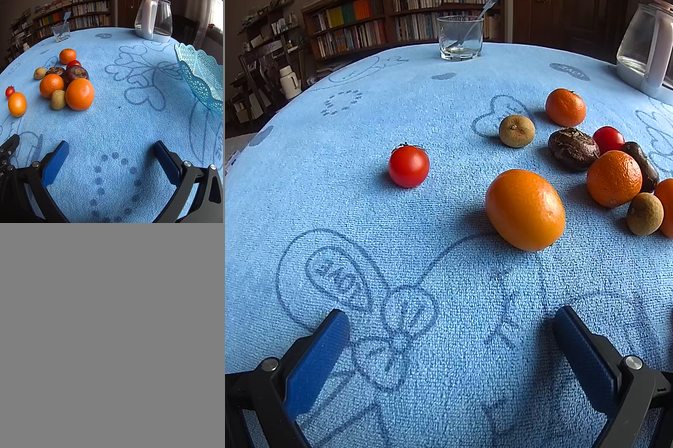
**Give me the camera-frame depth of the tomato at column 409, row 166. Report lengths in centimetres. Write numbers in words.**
Fifteen centimetres

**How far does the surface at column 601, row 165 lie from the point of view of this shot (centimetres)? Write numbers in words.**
Thirteen centimetres

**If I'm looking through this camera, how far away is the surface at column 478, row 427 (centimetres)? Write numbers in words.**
Seven centimetres

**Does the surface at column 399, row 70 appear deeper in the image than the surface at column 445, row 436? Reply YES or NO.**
YES

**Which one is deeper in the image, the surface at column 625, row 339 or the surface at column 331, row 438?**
The surface at column 625, row 339

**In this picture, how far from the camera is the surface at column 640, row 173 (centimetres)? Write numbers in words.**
Twelve centimetres

